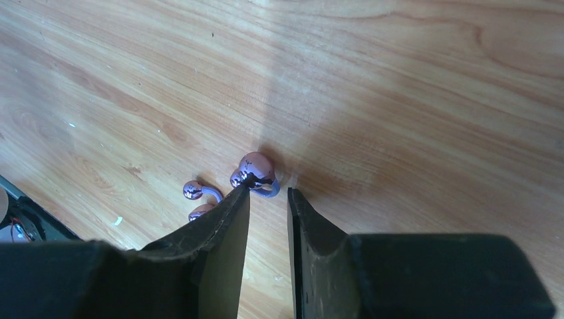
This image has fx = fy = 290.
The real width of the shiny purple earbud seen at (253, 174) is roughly 2.0 cm.
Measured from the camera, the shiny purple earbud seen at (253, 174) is 14.2 cm away.
